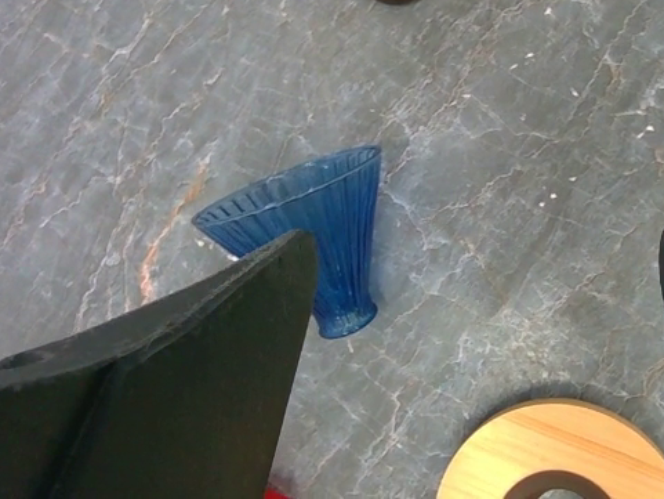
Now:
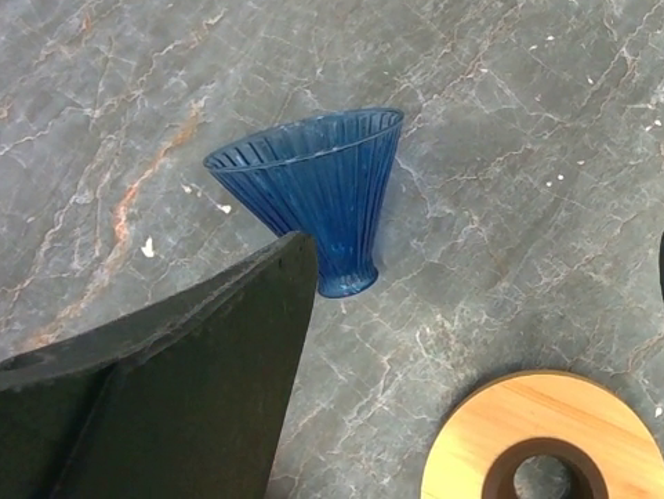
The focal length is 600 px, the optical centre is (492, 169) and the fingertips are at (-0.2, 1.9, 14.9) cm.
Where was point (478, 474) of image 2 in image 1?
out of view
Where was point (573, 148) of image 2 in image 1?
[564, 164]
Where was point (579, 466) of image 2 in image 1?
[592, 497]
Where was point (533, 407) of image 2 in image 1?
[539, 439]
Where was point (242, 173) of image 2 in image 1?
[235, 222]
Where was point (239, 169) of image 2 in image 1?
[232, 218]
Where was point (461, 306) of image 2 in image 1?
[464, 337]
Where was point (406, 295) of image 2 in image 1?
[409, 329]
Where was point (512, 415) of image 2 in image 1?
[518, 448]
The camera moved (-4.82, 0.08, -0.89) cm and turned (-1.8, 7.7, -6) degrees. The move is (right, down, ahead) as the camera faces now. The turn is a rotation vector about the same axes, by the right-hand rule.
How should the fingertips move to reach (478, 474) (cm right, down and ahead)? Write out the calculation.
Match in image 1: out of view, so can't triangulate
Estimated depth ≈ 28.5 cm
Right of the camera = (x - centre x) · depth / focal length = (478 - 492) · 28.5 / 600 = -0.7 cm
Down from the camera = (y - centre y) · depth / focal length = (474 - 169) · 28.5 / 600 = 14.5 cm
Offset = (right, down, depth) - fingertips = (-0.7, 14.5, 28.5) - (-0.2, 1.9, 14.9) = (-0.5, 12.6, 13.6) cm
Between the fingers? no
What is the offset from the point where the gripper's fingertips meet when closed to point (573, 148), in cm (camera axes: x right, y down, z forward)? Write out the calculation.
Match in image 1: (564, 164)
Lens distortion: small
Corrected for the turn = (564, 164) rotated by (1.8, -7.7, 6) degrees = (484, 149)
Shift in x = 484 - 573 = -89 px
Pixels from centre = 484 - 492 = -8 px
Depth = (focal length · move right - pixels from centre · move ahead) / shift = (600 · (-4.82) - (-8) · (-0.89)) / (-89) = (-2892 - 7.12) / (-89) = -2899.12 / (-89) = 32.6 cm
Right of the camera = (x - centre x) · depth / focal length = (573 - 492) · 32.6 / 600 = 4.4 cm
Down from the camera = (y - centre y) · depth / focal length = (148 - 169) · 32.6 / 600 = -1.1 cm
Offset = (right, down, depth) - fingertips = (4.4, -1.1, 32.6) - (-0.2, 1.9, 14.9) = (4.6, -3.0, 17.7) cm
Between the fingers? no
